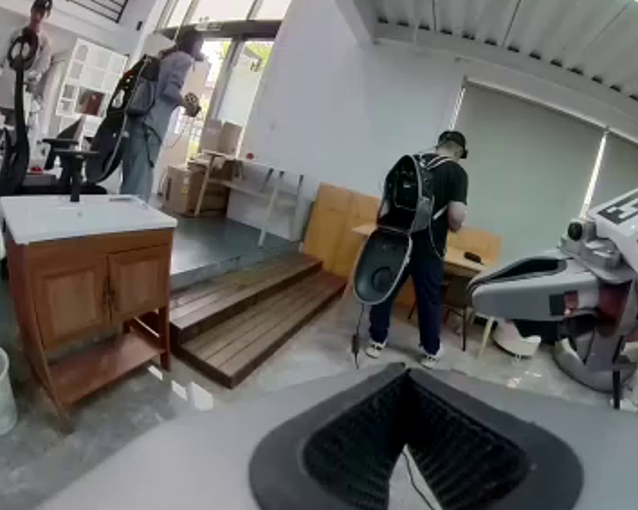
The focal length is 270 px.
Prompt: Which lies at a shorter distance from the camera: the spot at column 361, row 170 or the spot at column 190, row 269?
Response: the spot at column 190, row 269

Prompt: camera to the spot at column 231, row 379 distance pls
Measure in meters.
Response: 1.36m

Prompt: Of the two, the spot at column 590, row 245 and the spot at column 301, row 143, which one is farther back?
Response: the spot at column 301, row 143

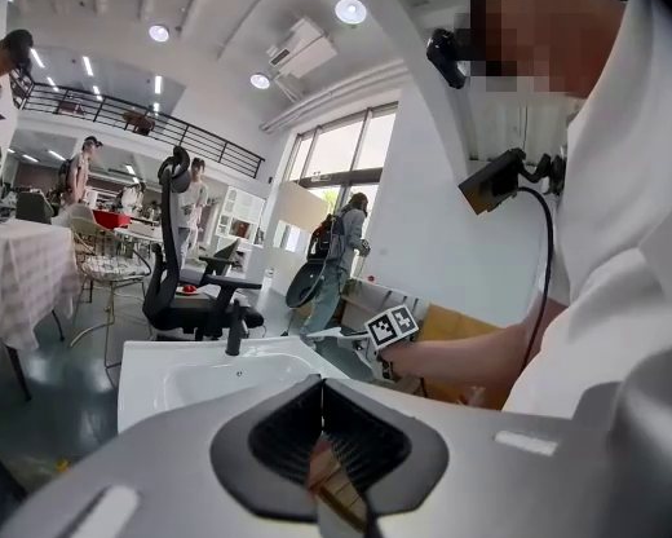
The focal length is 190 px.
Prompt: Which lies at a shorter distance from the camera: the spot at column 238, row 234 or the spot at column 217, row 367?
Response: the spot at column 217, row 367

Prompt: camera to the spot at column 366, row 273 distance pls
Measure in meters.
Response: 2.98m

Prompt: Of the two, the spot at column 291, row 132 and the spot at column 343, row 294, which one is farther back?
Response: the spot at column 291, row 132

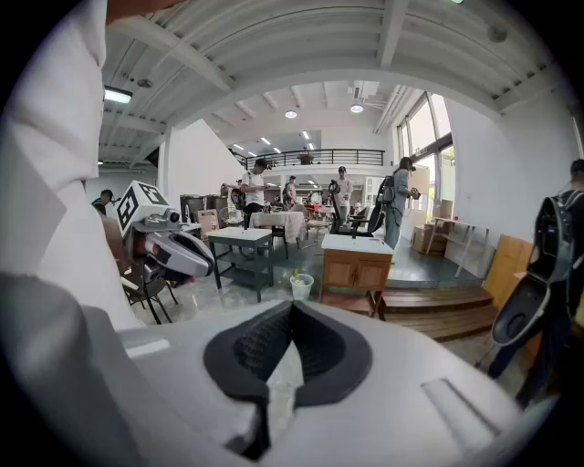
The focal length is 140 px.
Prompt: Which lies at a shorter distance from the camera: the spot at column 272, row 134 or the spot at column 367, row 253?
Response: the spot at column 367, row 253

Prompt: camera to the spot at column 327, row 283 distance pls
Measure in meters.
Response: 1.21m

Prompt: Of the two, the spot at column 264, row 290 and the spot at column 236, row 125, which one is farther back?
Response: the spot at column 236, row 125

